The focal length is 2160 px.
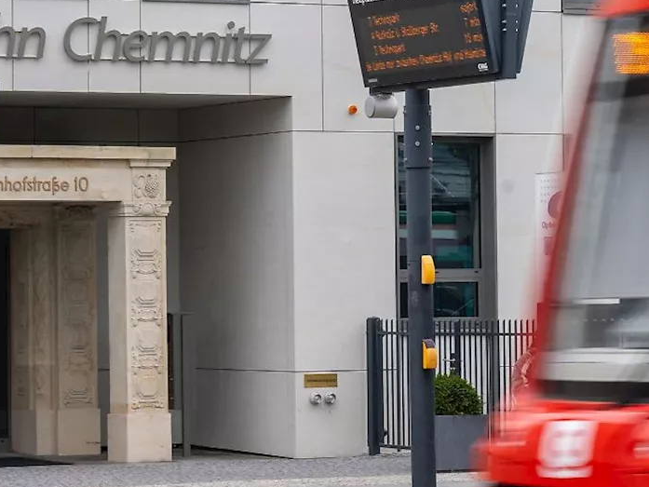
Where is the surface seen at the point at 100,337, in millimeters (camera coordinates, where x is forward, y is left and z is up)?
(25695, 2662, -1116)

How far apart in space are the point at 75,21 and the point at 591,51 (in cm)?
1470

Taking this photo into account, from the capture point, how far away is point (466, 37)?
12949 millimetres

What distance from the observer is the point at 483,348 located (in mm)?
23633

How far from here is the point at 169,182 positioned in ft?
85.7

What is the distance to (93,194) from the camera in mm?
23086

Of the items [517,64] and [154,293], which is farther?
[154,293]

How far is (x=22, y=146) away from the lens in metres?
22.6

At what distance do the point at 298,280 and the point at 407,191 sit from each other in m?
10.5

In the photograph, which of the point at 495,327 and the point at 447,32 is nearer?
the point at 447,32

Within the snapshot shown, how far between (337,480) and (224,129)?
5.62 m

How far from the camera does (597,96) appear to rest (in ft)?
28.2

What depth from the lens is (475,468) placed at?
21638 millimetres

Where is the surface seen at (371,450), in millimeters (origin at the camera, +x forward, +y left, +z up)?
(24031, -518, -2300)

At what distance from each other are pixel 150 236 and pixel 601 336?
15456 millimetres

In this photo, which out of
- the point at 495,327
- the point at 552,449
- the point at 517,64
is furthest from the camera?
the point at 495,327

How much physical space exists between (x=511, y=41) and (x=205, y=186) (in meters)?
12.9

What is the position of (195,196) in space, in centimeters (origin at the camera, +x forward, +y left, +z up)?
(2576, 154, 55)

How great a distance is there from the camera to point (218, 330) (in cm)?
2526

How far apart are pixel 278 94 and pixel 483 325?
3.38 m

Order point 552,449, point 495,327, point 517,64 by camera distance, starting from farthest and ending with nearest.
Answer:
point 495,327 > point 517,64 > point 552,449

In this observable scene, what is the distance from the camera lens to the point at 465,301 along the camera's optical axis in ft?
81.9

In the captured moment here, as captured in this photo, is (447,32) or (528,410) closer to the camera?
(528,410)
